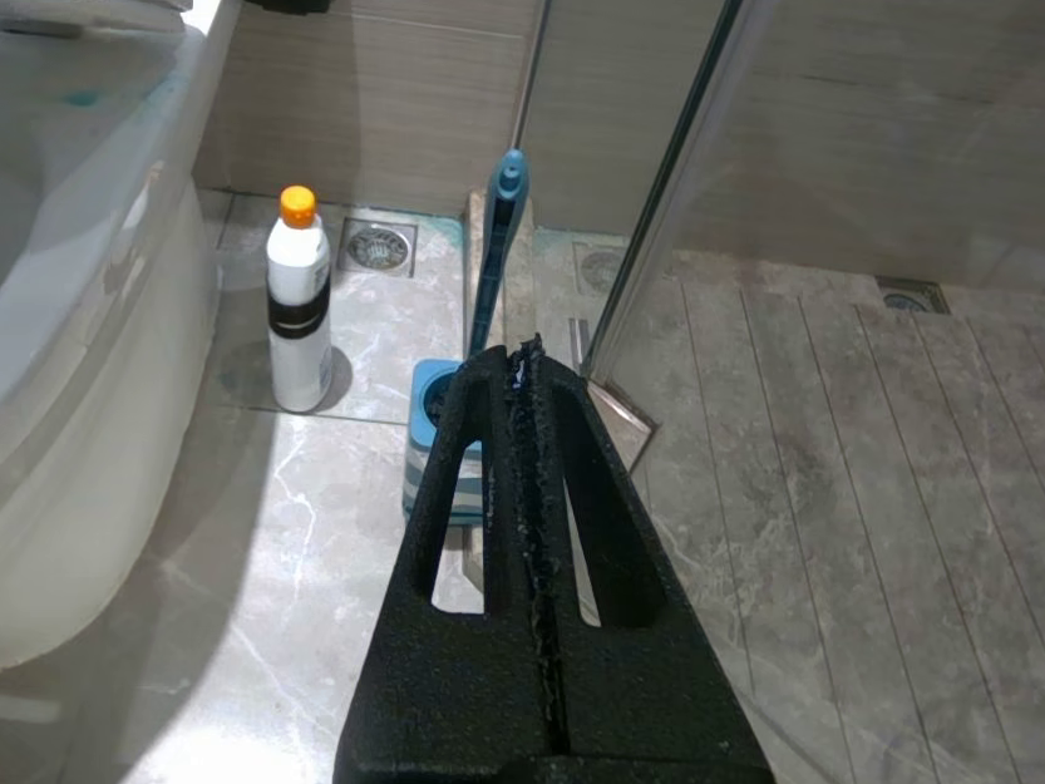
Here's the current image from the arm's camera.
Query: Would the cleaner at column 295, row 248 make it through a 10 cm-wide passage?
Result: Yes
